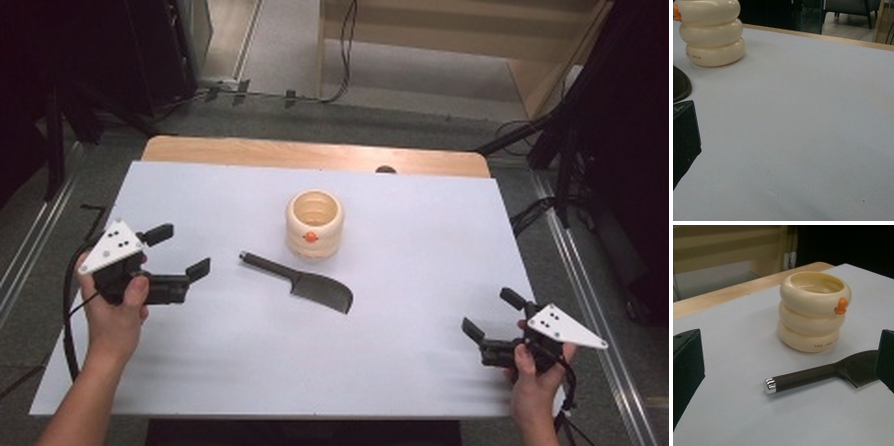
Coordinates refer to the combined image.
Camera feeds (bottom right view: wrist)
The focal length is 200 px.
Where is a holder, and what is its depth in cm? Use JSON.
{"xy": [813, 313], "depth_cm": 26.3}
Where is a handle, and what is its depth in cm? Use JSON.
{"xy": [801, 378], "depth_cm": 24.9}
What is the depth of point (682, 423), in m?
0.214
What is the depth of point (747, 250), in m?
1.613
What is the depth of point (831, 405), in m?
0.238
